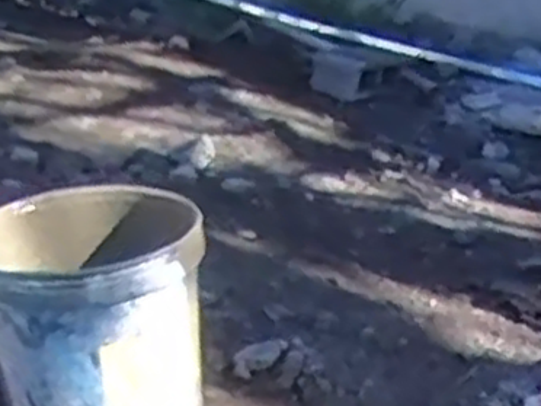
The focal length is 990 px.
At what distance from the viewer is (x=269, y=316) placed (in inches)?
75.23

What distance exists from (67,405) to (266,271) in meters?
0.893

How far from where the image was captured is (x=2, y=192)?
2.655m

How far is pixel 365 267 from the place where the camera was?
7.625 ft

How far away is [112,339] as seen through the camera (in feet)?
4.234

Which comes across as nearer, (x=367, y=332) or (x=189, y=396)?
(x=189, y=396)

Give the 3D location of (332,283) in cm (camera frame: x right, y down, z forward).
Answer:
(13.3, 17.2, 212.3)

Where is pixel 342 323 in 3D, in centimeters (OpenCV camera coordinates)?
(13.8, 23.2, 189.1)

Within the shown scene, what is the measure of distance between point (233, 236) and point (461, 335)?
67.7cm

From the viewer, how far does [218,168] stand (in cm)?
297.6

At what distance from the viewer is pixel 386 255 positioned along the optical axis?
2467mm

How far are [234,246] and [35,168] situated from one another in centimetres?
81.2

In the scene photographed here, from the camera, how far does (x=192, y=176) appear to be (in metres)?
2.830

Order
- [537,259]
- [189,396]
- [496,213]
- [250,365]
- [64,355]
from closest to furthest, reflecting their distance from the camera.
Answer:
1. [64,355]
2. [189,396]
3. [250,365]
4. [537,259]
5. [496,213]

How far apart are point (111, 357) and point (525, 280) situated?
126.6 cm

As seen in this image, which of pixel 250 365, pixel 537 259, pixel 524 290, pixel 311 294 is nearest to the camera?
pixel 250 365

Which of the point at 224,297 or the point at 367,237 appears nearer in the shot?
the point at 224,297

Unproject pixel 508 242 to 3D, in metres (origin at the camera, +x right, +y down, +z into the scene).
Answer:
(0.638, 0.105, 2.611)

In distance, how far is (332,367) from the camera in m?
1.717

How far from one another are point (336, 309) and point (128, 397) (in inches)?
26.88

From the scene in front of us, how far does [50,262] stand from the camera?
1491 millimetres

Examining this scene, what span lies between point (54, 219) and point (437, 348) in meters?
0.759

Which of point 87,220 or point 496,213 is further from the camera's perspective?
point 496,213
